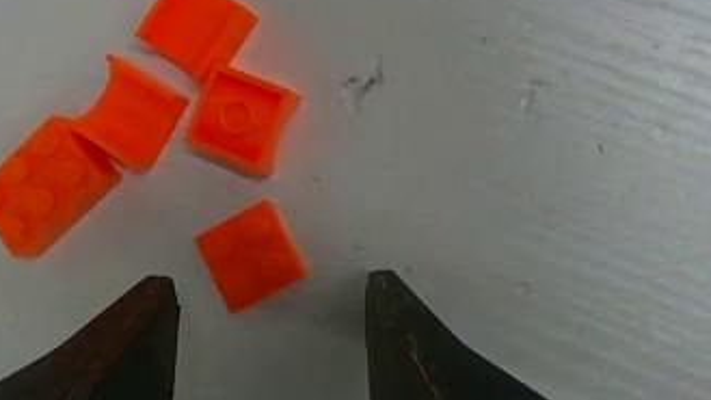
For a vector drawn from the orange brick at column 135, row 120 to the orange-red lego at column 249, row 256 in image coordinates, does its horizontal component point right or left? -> right
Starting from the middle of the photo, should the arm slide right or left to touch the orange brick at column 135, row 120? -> left
